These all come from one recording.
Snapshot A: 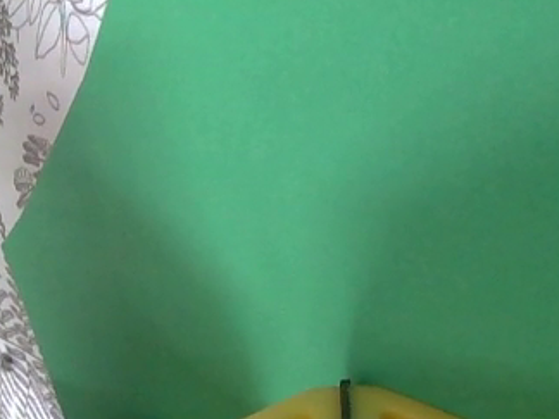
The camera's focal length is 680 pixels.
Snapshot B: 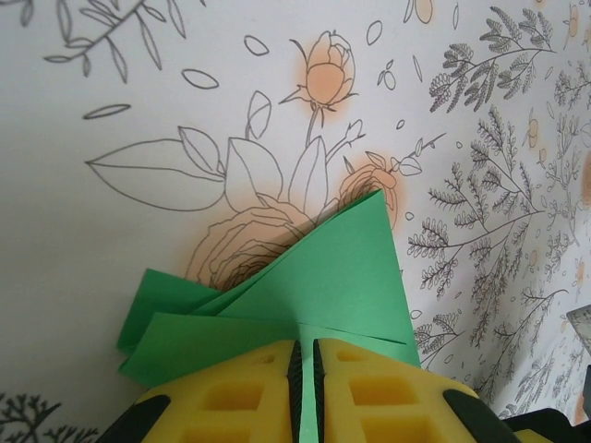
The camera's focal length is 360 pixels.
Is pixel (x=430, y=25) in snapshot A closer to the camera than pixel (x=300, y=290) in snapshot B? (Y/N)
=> Y
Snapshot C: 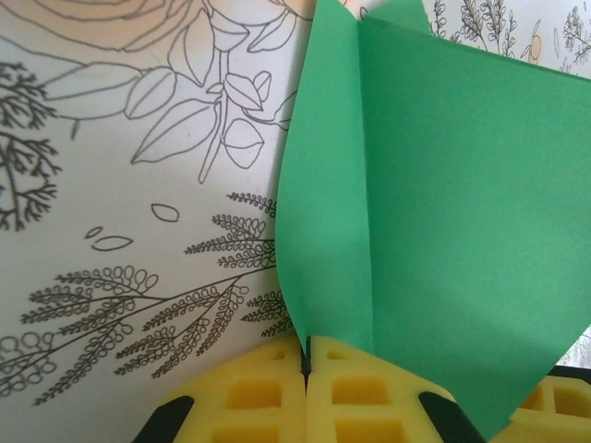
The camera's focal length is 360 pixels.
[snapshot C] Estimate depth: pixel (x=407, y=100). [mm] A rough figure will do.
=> 85 millimeters
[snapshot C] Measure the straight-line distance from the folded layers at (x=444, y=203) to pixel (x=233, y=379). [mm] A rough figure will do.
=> 63 millimeters
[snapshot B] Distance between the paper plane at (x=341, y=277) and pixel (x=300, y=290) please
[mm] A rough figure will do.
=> 15 millimeters
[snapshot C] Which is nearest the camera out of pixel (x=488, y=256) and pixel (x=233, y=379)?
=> Pixel (x=233, y=379)
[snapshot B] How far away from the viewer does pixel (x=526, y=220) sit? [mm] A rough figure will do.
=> 181 millimeters
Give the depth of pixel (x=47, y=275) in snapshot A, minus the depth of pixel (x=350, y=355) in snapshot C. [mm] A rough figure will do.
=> 94 millimeters
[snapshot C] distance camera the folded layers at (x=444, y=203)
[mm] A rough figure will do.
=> 89 millimeters
